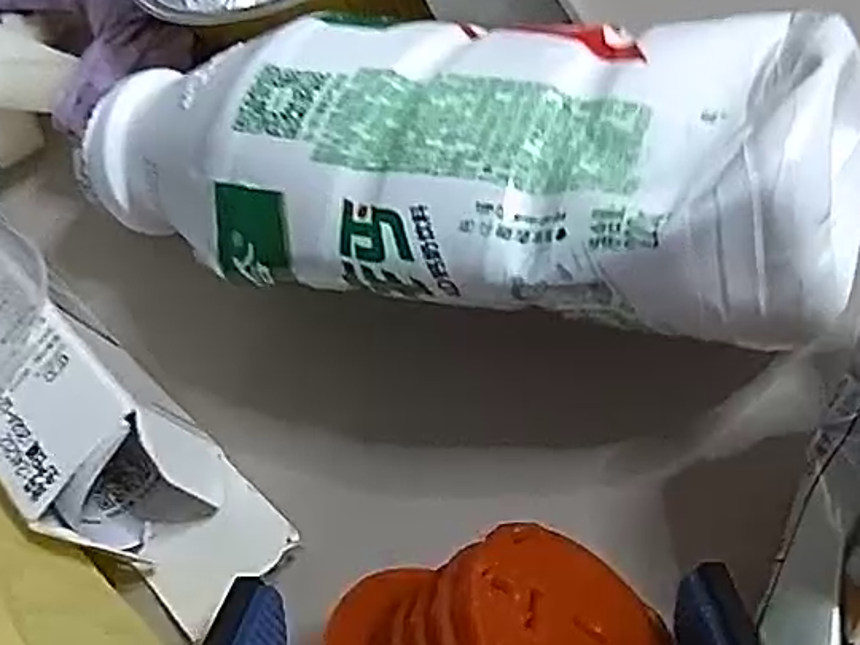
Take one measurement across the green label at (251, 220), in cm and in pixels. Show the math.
True size ~ 1.4 cm
Edges: (249, 187), (257, 284)
Size in the image = sqrt((257 - 249)**2 + (284 - 187)**2) = 97 px
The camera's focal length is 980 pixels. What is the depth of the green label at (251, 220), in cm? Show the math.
Distance = focal length * true size / size in the image = 980 * 1.4 / 97 = 14.1 cm
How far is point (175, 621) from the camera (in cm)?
15.1
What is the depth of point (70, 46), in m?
0.228
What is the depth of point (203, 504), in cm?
15.7
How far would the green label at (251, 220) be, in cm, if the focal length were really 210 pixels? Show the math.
Distance = focal length * true size / size in the image = 210 * 1.4 / 97 = 3.0 cm
